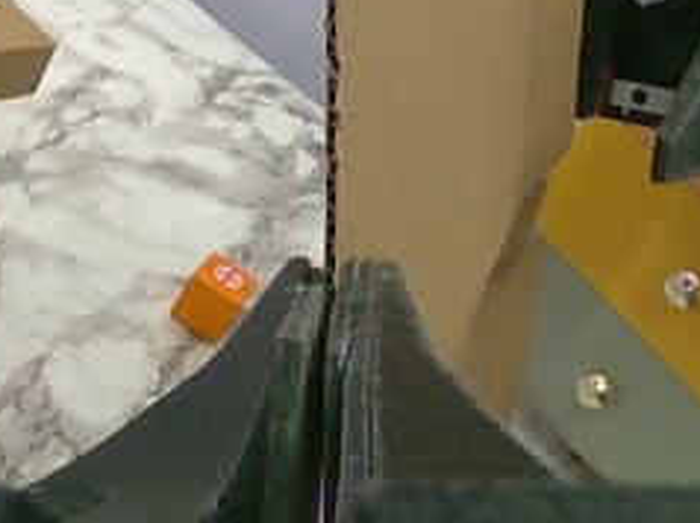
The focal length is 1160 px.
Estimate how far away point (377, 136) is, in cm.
15.4
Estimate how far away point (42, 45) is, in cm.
52.3
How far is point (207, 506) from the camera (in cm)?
6.9
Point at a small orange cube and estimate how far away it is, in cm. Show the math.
Pixel: (213, 295)
Edge pixels: (188, 333), (240, 262)
Apparent span = sqrt((240 - 188)^2 + (333 - 262)^2) = 88 px
Actual span: about 4.3 cm
Distance = focal length * actual span / apparent span = 1160 * 4.3 / 88 = 56.7 cm
